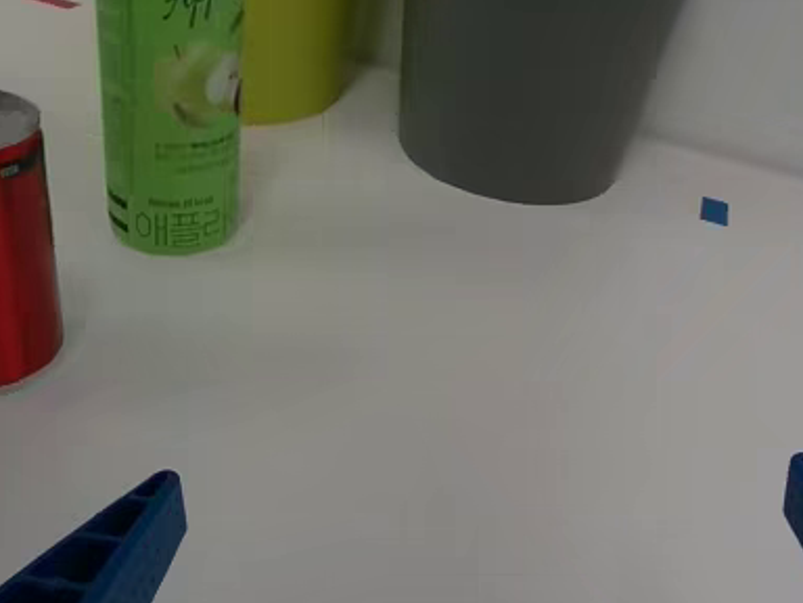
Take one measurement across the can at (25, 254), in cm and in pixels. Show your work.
Actual size: about 10.6 cm
Edge pixels: (25, 101), (25, 377)
Size in the image = 377 - 101 = 276 px
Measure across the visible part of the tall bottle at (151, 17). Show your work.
Actual size: about 5.9 cm
Edge pixels: (99, 17), (241, 17)
Size in the image = 241 - 99 = 142 px
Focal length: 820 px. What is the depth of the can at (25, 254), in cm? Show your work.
Depth = focal length * actual size / size in the image = 820 * 10.6 / 276 = 31.5 cm
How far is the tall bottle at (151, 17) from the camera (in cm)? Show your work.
Depth = focal length * actual size / size in the image = 820 * 5.9 / 142 = 34.1 cm
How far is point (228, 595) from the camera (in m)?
0.260
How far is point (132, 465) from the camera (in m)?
0.296
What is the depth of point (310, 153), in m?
0.531
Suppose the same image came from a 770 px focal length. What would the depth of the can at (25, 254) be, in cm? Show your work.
Depth = focal length * actual size / size in the image = 770 * 10.6 / 276 = 29.6 cm
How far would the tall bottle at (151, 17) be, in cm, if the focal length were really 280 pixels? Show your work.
Depth = focal length * actual size / size in the image = 280 * 5.9 / 142 = 11.6 cm
